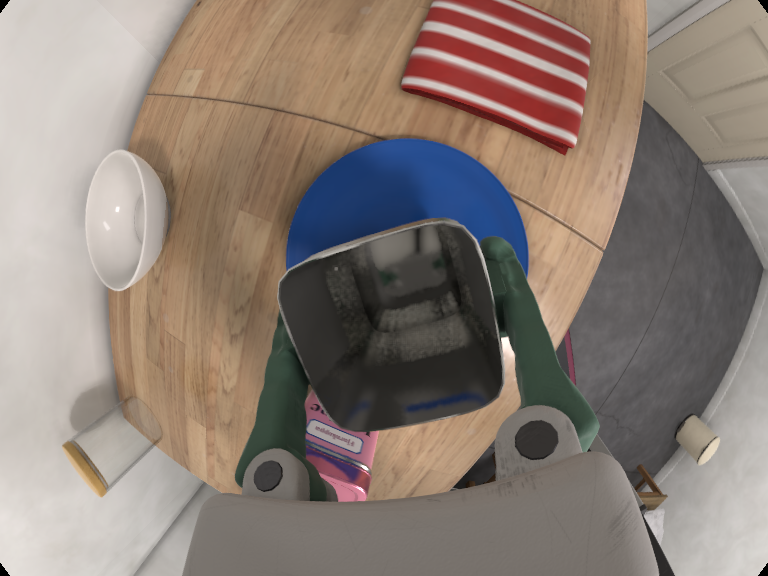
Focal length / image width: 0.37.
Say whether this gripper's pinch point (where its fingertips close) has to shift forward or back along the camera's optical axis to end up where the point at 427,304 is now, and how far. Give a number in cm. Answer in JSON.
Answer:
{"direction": "forward", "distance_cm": 7.0}

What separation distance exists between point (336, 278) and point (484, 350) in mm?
93

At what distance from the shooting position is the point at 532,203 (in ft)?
0.702

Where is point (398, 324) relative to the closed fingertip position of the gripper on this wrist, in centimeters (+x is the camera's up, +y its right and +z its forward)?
(-2.5, 0.6, 7.6)

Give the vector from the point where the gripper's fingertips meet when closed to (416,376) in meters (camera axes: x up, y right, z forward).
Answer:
(-0.043, 0.011, 0.004)

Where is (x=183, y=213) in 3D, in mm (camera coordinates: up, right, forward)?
(82, -221, 252)

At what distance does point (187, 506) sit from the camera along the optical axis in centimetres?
71.1

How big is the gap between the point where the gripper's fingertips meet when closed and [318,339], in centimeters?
4.2

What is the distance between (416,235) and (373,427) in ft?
0.430

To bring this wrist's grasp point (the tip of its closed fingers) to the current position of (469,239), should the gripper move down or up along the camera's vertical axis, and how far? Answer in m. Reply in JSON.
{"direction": "up", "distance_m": 0.018}

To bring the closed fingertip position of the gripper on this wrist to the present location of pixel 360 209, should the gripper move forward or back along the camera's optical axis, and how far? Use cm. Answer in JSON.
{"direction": "forward", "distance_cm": 9.0}

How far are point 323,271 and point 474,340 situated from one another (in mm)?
89

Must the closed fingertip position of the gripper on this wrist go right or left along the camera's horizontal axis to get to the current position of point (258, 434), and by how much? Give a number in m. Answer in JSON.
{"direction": "left", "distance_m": 0.044}

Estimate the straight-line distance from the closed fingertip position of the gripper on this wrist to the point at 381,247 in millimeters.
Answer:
71

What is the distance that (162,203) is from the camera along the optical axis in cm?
21.0

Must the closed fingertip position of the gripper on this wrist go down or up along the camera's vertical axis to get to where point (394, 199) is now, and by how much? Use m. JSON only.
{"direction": "up", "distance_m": 0.073}

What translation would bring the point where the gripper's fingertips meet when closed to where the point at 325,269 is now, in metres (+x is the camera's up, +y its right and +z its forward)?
(0.012, -0.036, 0.013)

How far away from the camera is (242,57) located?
206 millimetres

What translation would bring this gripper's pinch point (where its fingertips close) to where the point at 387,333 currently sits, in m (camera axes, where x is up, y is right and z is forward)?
(-0.032, -0.003, 0.077)

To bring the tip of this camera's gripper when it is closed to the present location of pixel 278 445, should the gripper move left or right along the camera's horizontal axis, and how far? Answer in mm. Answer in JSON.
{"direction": "left", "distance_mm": 36}
